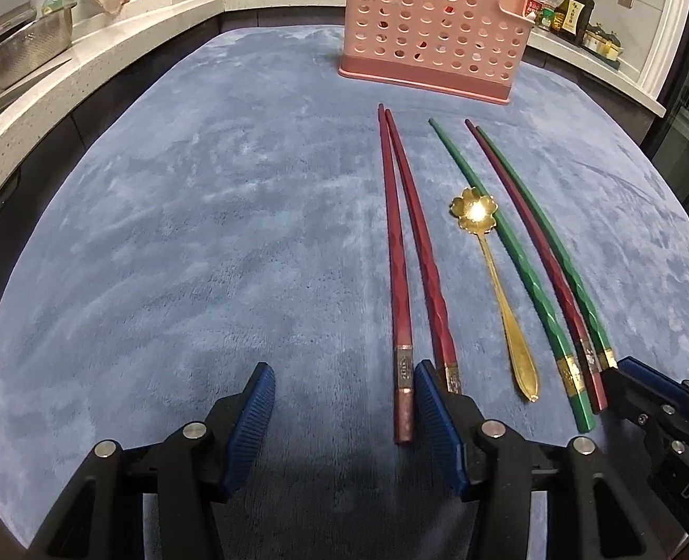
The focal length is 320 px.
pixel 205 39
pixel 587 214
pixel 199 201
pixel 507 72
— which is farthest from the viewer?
pixel 205 39

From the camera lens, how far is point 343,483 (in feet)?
0.332

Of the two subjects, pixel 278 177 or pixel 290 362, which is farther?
pixel 278 177

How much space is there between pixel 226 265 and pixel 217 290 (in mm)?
14

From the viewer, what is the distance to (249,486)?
0.098 m

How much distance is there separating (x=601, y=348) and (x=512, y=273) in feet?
0.223

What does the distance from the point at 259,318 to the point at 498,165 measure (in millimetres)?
194

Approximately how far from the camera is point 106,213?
16.5 cm

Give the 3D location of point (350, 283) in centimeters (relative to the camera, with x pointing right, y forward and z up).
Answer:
(0.3, 14.7, -0.2)

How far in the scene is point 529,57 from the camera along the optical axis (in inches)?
22.44

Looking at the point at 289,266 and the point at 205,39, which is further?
the point at 205,39

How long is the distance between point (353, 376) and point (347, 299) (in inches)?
1.38

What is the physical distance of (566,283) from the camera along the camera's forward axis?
0.156m

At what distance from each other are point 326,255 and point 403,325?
0.050 metres

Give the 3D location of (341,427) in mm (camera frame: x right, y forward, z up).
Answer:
(-1, 113, -55)

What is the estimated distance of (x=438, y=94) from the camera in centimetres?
27.2

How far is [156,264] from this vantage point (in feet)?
0.479

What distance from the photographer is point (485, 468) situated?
0.062m

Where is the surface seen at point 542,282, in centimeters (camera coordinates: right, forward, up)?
(11.0, 15.5, -0.1)

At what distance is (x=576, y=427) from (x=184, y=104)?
37.4cm

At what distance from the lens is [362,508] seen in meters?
0.096

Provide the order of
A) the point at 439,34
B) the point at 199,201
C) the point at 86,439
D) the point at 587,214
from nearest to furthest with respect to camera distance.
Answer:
the point at 86,439 → the point at 199,201 → the point at 587,214 → the point at 439,34

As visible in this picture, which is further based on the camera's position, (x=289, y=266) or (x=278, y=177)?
(x=278, y=177)
